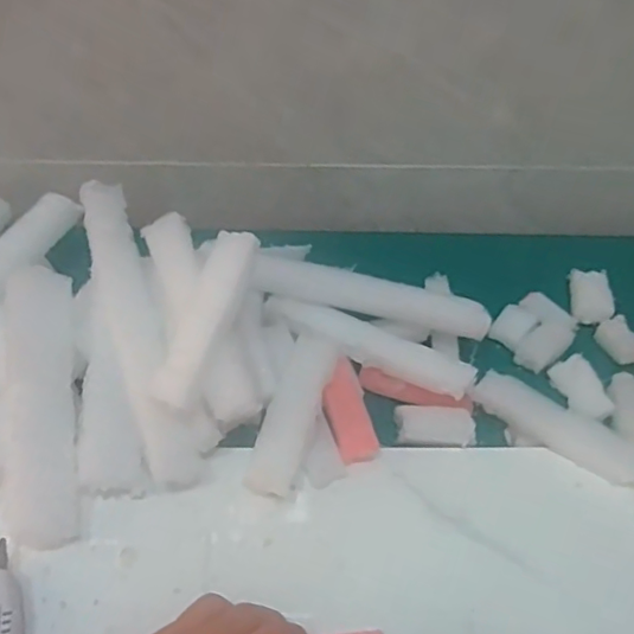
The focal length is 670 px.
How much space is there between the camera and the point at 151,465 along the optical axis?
1.450 feet

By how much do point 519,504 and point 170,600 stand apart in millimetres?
255

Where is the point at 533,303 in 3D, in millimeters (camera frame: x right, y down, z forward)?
(201, -8, 643)

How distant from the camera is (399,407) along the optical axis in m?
0.53

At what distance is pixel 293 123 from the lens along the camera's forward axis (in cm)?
66.2

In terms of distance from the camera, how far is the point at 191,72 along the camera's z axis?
2.069ft

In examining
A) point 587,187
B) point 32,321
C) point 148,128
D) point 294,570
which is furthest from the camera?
point 587,187

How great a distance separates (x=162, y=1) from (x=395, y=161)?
250mm

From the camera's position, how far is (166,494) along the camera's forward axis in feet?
1.50

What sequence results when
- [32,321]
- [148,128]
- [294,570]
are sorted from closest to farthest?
[294,570], [32,321], [148,128]

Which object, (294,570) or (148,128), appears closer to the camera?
(294,570)

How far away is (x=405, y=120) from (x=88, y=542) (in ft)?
1.54

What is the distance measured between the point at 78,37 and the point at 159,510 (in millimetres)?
408

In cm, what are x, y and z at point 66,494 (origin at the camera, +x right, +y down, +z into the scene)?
(-16.5, 11.8, 42.6)

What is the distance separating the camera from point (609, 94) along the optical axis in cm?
68.8

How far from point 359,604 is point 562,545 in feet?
0.49

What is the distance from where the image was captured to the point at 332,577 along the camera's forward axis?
428mm

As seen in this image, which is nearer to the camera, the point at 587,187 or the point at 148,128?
the point at 148,128

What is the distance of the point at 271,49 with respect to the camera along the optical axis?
62.4 cm

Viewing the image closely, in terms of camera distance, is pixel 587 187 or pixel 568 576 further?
pixel 587 187

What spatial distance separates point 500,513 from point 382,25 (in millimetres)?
418

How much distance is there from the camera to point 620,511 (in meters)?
0.48

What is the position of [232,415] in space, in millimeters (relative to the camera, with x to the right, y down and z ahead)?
(-57, 68, 451)
